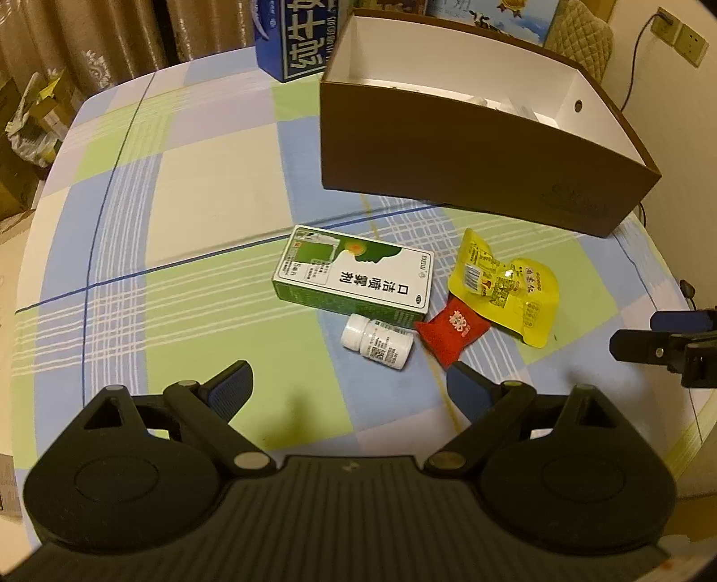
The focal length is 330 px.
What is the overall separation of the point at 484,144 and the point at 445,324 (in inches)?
5.90

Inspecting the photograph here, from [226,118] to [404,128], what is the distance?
0.258 metres

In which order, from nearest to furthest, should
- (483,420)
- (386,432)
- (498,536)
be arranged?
(498,536) < (483,420) < (386,432)

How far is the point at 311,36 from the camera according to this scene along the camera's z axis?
373mm

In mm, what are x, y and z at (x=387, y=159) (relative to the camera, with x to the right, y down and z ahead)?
(32, -109, 275)

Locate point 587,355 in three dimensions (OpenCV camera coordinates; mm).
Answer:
(217, 65, 244)

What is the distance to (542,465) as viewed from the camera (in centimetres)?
5.2

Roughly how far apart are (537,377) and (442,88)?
41.4 centimetres

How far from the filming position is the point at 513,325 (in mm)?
244

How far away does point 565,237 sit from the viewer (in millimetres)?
311

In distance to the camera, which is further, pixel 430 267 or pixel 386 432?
pixel 430 267

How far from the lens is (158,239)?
0.932 feet

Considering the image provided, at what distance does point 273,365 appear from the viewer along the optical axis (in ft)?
0.778

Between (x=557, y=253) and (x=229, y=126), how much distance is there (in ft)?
1.334

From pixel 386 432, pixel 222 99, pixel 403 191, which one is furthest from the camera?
pixel 222 99

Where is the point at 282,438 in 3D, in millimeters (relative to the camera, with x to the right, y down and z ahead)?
(-47, 107, 212)

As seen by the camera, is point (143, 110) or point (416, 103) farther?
point (143, 110)

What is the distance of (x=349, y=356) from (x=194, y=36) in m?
1.494

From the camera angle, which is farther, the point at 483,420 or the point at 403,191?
the point at 403,191

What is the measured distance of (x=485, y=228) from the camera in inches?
12.17

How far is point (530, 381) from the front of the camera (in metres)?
0.235

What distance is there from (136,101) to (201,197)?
30.7cm

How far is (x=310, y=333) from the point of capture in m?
0.251
